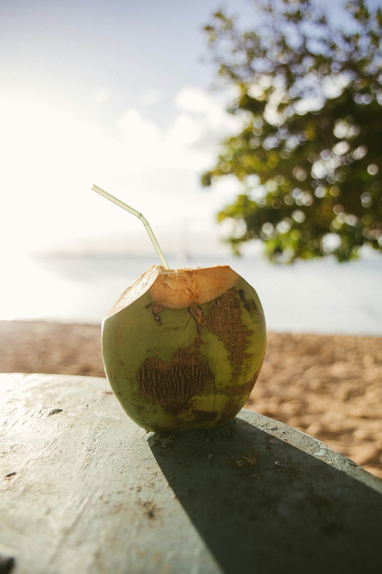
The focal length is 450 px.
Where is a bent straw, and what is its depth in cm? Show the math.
Location: (139, 217)
Opposite edges: (97, 185), (169, 268)
Span in the image = √((169 - 97)² + (268 - 185)²) = 110 px
Actual span ≈ 10.5 cm
Depth = focal length · actual span / span in the image = 450 · 10.5 / 110 = 43.0 cm
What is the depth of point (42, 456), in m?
0.369
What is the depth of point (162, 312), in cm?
37.4
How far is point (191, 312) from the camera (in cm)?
37.6
